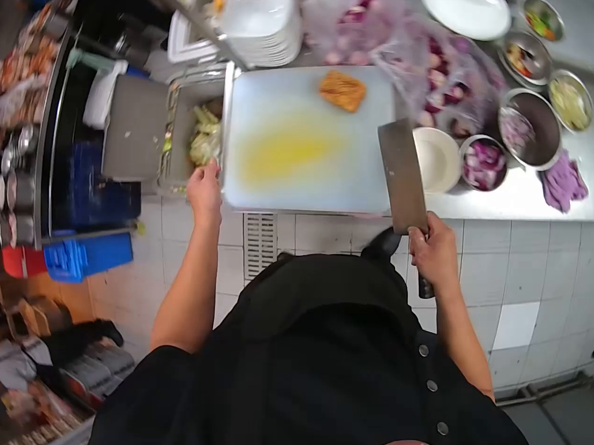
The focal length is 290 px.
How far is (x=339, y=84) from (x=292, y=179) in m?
0.24

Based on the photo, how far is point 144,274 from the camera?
1.91 m

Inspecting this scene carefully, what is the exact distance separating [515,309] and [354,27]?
181.4 centimetres

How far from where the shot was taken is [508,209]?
1.869 feet

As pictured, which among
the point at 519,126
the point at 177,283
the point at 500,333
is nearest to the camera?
the point at 177,283

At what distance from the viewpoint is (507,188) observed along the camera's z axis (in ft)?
1.85

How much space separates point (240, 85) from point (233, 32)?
154 mm

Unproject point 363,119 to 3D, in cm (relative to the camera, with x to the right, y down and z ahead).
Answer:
(14.8, -22.9, 60.6)

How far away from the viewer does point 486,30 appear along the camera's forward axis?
19.27 inches

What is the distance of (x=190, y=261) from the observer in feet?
1.53

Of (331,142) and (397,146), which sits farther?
(331,142)

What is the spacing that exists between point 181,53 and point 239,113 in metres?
0.61

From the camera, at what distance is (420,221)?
451mm

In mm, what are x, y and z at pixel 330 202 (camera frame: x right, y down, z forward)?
(75, -46, 657)

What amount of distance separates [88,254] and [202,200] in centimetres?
146.1

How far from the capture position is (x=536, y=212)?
0.56 meters

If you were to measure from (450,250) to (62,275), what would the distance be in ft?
6.73

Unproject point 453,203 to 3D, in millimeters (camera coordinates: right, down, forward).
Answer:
(368, -40, 607)

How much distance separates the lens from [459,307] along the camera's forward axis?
0.40 meters

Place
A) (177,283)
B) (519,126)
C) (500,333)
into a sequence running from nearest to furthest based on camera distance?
1. (177,283)
2. (519,126)
3. (500,333)

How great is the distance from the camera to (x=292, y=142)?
64.5 centimetres

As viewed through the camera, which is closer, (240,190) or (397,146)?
(397,146)

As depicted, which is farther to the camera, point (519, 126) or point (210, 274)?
point (519, 126)
